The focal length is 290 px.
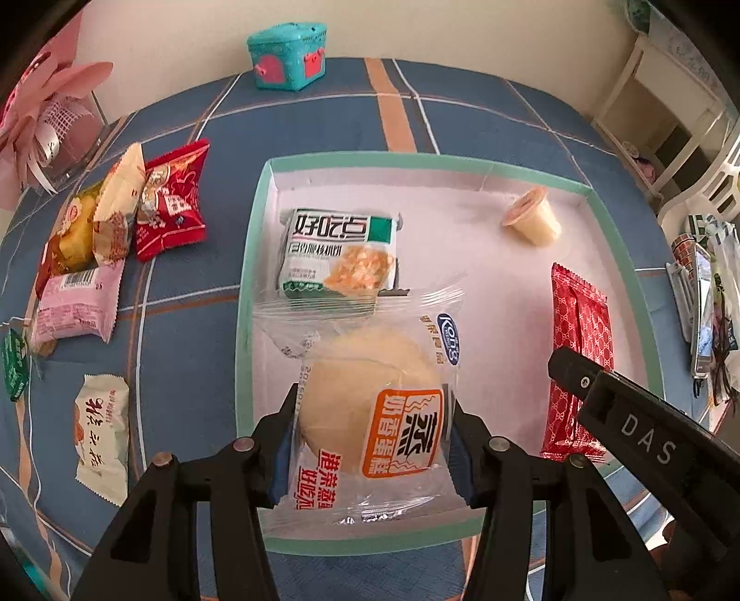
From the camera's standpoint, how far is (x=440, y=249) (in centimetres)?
17.8

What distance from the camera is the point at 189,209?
15.3 cm

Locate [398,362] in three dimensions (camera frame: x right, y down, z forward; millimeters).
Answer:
(8, 13, 81)

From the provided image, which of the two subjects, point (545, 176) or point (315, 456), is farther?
point (545, 176)

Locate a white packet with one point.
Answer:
[102, 428]

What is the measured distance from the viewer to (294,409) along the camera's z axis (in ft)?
0.278

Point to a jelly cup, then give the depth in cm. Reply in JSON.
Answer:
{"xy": [532, 220], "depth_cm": 16.3}

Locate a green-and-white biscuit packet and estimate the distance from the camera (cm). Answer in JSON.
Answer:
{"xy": [338, 252], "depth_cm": 14.2}

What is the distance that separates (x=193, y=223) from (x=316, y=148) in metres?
0.118

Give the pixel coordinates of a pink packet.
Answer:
[77, 305]

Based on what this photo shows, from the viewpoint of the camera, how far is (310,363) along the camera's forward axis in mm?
83

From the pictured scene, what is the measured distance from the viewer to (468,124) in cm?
23.6

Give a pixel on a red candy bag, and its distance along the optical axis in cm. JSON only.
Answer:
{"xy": [171, 204], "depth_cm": 14.3}

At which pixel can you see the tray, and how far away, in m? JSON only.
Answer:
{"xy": [259, 222], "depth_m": 0.150}

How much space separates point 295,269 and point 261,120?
20.2 centimetres

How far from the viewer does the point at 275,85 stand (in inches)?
9.54

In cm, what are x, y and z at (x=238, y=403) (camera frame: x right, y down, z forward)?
(-5.8, 3.9, 11.4)

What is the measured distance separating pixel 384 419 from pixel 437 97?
344 mm

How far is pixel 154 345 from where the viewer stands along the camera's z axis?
0.146 m

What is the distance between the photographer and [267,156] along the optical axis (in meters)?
0.200

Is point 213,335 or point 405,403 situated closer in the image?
point 405,403

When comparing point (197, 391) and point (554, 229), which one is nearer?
point (197, 391)

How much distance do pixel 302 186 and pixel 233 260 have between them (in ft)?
0.238
